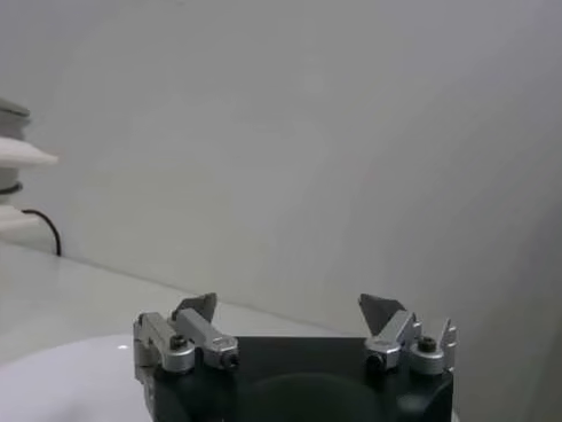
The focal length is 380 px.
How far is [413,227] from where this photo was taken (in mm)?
585

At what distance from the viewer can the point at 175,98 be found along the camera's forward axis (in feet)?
2.004

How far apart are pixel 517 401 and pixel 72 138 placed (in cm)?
84.8

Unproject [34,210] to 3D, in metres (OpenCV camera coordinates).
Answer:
(-0.439, -0.001, 0.652)

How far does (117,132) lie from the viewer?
2.057 ft

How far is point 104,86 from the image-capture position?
0.624 meters

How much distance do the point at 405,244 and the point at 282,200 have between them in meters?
0.206

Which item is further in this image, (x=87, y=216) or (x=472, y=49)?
(x=87, y=216)

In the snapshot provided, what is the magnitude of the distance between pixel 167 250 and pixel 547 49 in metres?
0.654

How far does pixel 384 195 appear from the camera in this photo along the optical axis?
58.5 centimetres

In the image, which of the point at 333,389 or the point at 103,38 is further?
the point at 103,38

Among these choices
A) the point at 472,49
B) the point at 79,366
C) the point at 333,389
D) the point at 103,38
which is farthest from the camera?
the point at 103,38

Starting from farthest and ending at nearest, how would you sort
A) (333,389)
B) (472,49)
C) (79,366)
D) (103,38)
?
1. (103,38)
2. (472,49)
3. (79,366)
4. (333,389)

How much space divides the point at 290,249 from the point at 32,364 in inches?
15.15

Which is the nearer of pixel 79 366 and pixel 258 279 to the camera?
pixel 79 366

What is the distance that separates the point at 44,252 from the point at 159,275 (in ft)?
0.699

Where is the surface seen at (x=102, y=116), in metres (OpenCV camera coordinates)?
(-0.304, -0.161, 0.628)

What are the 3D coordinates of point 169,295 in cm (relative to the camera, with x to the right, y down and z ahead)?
(-17.6, 13.3, 58.7)

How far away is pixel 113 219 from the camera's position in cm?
63.9

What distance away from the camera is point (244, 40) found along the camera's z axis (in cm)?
59.1

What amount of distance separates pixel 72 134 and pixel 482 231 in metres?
0.689

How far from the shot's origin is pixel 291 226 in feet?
1.985

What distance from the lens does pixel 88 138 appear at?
2.080 ft
